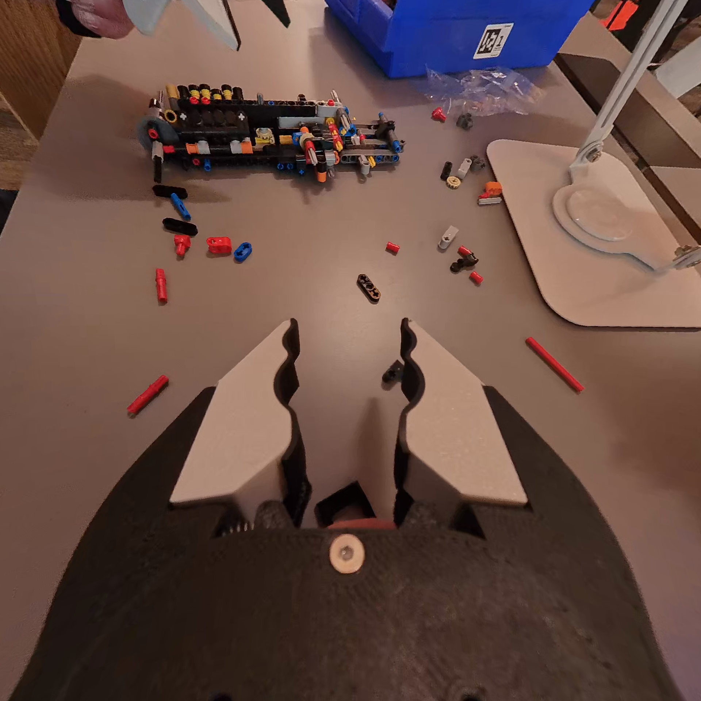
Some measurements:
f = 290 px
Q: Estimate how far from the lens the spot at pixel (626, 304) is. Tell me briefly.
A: Close to 23.9 cm.
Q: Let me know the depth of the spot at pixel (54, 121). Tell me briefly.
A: Roughly 23.7 cm.
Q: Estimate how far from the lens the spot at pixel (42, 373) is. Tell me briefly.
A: I'd estimate 15.9 cm.
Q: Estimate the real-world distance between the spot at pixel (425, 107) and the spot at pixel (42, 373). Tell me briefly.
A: Just about 41.3 cm.
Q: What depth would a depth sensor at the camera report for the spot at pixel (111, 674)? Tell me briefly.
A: Looks like 3.8 cm.
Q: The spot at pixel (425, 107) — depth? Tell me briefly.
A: Looks like 32.7 cm.
